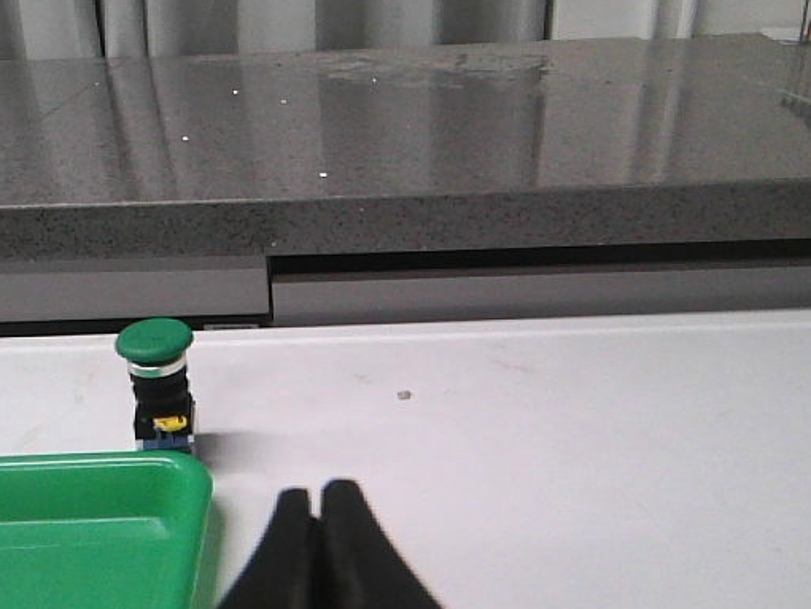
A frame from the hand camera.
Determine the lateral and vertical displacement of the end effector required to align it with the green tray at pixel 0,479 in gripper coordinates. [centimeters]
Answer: The in-plane displacement from the gripper axis to the green tray at pixel 0,479 amounts to 15.6 cm left and 13.2 cm down.
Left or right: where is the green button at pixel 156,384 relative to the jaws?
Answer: I'd say left.
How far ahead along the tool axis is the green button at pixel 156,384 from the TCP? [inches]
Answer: Still 10.2 in.
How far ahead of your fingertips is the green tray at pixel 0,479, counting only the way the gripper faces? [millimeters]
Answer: 235 mm more.
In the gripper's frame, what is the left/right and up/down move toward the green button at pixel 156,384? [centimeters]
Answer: It's 8.2 cm left and 9.1 cm down in the gripper's frame.
